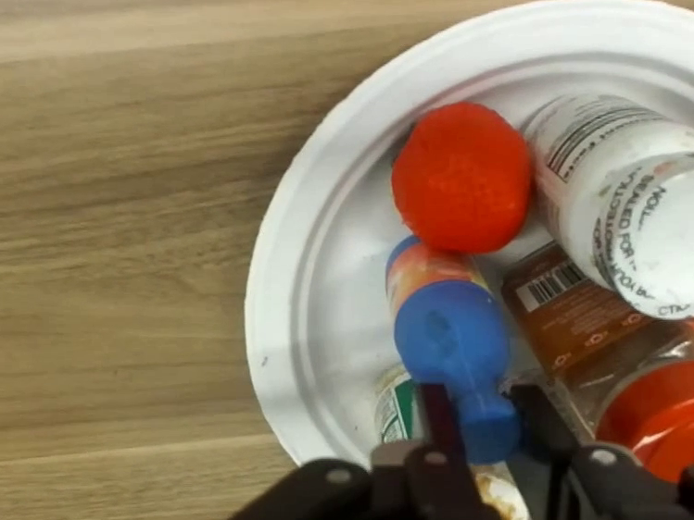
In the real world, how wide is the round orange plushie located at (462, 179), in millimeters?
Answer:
42 millimeters, roughly.
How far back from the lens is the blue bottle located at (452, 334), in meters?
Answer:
0.181 meters from the camera.
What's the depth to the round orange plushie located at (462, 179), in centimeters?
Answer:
Around 19.6 centimeters.
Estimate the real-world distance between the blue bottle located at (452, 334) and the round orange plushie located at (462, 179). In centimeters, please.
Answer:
approx 4.8 centimeters
